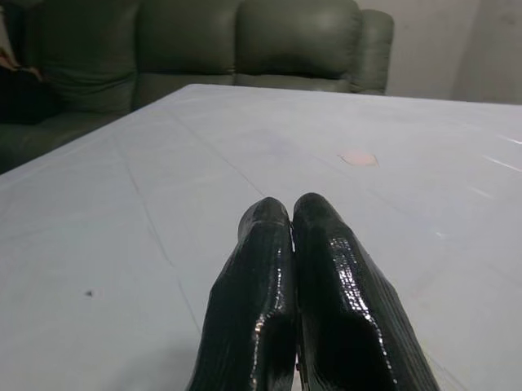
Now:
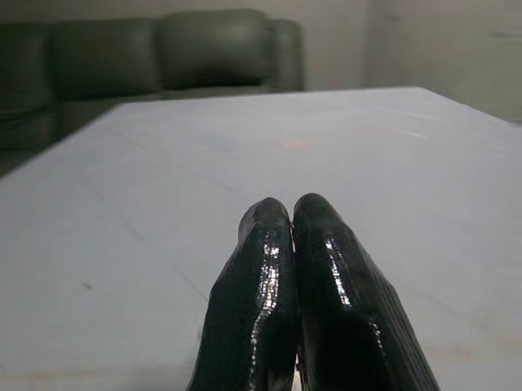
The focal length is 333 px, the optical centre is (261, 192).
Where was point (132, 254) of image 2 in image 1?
[147, 264]
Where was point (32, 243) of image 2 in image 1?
[55, 227]
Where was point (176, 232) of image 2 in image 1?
[201, 246]
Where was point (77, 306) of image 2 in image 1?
[69, 319]
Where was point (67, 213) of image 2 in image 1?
[100, 198]
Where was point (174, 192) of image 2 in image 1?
[212, 194]
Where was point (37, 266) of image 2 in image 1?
[50, 257]
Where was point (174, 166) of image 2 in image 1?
[222, 162]
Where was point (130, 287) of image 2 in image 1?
[132, 309]
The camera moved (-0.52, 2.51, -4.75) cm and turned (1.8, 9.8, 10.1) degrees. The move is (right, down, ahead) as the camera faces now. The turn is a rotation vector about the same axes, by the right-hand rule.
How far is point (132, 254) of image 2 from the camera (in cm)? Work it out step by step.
Match in image 1: (147, 264)
Lens distortion: small
With the camera's turn undone = (147, 264) rotated by (-1.8, -9.8, -10.1) degrees = (95, 307)
Shift in y = 307 − 254 = 53 px
Pixels from centre = 307 − 192 = 115 px
Depth = (focal length × move down − pixels from centre × move ahead) ÷ shift = (333 × 2.51 − 115 × (-4.75)) ÷ 53 = (835.83 − (-546.25)) ÷ 53 = 1382.08 ÷ 53 = 26.1 cm
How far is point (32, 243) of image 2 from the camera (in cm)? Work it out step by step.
Match in image 1: (55, 227)
Lens distortion: small
With the camera's turn undone = (55, 227) rotated by (-1.8, -9.8, -10.1) degrees = (-23, 289)
Shift in x = -23 − 32 = -55 px
Pixels from centre = -23 − 261 = -284 px
Depth = (focal length × move right − pixels from centre × move ahead) ÷ shift = (333 × (-0.52) − (-284) × (-4.75)) ÷ (-55) = (-173.16 − 1349) ÷ (-55) = -1522.16 ÷ (-55) = 27.7 cm
